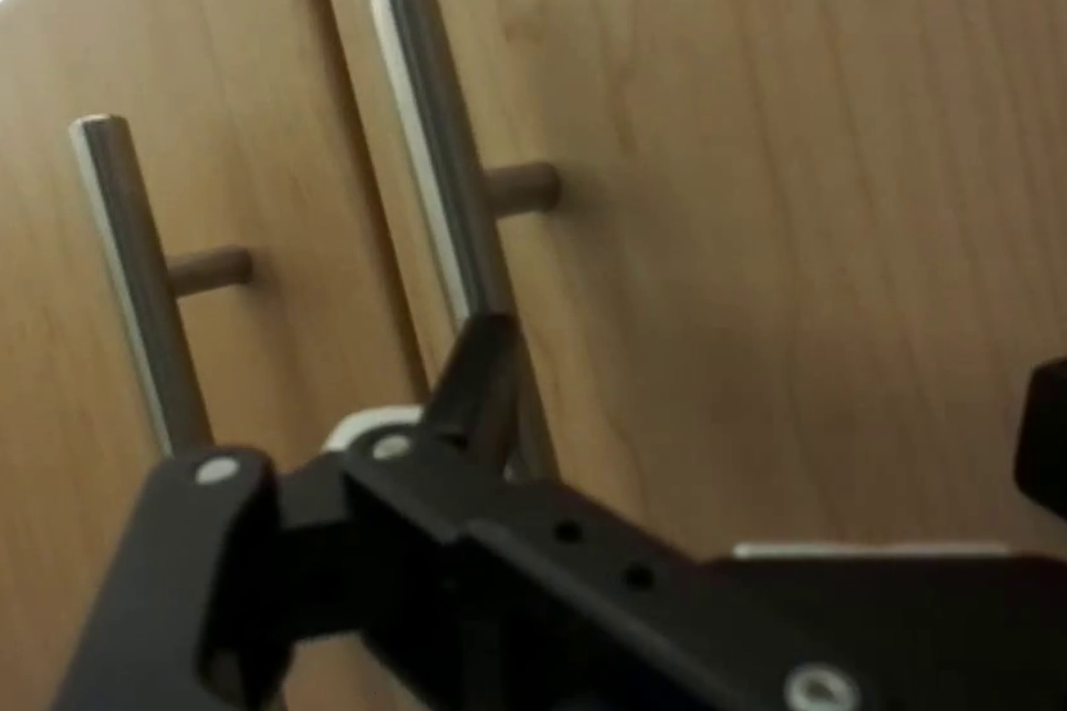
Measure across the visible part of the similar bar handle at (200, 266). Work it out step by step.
Real size ≈ 3.1 cm
Edge pixels: (114, 290), (249, 253)
Apparent size = √((249 - 114)² + (290 - 253)²) = 140 px
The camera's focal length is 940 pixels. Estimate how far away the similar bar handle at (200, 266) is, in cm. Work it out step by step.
Distance from the camera = focal length · real size / apparent size = 940 · 3.1 / 140 = 20.8 cm
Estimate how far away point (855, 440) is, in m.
0.161
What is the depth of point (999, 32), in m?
0.140
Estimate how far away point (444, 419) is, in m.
0.121
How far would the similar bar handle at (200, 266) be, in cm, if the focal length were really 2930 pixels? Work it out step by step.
Distance from the camera = focal length · real size / apparent size = 2930 · 3.1 / 140 = 64.9 cm
